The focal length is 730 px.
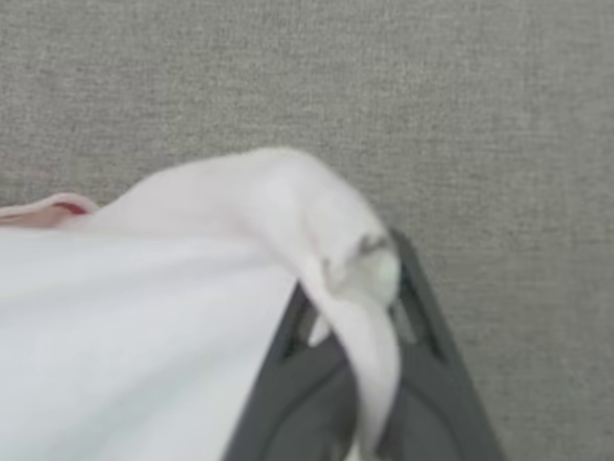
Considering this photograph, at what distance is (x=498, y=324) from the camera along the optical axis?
196mm

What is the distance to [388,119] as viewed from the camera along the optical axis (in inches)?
8.62

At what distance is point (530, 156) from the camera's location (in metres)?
0.211

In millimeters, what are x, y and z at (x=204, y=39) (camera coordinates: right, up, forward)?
(-33, 62, 235)

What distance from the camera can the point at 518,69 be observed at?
0.727 ft

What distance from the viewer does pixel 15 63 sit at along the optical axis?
0.783 ft

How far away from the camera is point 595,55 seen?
22.2cm

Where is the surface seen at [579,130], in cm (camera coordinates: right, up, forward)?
(8.2, 3.0, 21.4)

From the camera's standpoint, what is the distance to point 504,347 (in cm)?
19.4

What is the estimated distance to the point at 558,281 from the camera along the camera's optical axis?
0.199 m

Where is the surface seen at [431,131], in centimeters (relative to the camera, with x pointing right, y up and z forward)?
(3.7, 3.0, 21.6)

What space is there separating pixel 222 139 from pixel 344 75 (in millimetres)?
43

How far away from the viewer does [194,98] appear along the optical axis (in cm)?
22.7
